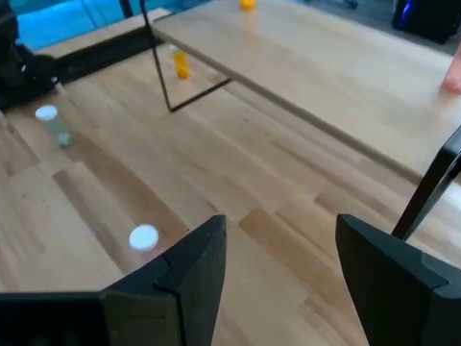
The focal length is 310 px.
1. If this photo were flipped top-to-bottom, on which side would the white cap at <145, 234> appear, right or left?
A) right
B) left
B) left
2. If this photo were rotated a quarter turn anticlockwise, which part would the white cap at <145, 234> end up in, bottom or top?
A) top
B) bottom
B) bottom
